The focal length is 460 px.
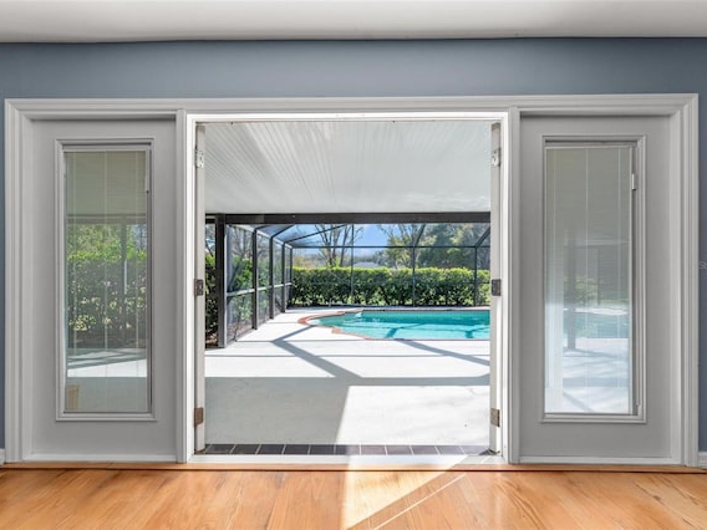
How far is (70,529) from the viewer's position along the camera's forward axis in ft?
6.21

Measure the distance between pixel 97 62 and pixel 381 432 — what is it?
2846 millimetres

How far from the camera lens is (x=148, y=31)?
95.8 inches

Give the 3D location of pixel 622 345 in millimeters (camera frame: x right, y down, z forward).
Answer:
(1524, 454, 2620)

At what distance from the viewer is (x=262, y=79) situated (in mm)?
2539

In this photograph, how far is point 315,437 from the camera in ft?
9.92

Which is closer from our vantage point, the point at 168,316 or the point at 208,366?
the point at 168,316

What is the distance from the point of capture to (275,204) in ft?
22.9

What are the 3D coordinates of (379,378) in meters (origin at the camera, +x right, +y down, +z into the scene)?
(0.26, 1.17, 4.71)

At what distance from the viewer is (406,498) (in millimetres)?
2169

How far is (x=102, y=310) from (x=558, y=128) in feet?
9.16

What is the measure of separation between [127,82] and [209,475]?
2.19 meters

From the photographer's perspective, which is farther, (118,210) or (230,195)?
(230,195)

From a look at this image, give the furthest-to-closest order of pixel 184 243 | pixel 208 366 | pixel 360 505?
pixel 208 366
pixel 184 243
pixel 360 505

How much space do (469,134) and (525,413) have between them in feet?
7.49

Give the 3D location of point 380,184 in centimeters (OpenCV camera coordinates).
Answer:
(34, -102, 585)

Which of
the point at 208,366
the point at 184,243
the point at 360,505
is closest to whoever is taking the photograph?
the point at 360,505

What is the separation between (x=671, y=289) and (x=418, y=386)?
240cm

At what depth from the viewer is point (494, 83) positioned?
254 centimetres

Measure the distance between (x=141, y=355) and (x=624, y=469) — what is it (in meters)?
2.72

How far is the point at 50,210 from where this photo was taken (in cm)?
259

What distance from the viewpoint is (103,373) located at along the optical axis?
2.61 metres

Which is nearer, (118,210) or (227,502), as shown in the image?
(227,502)
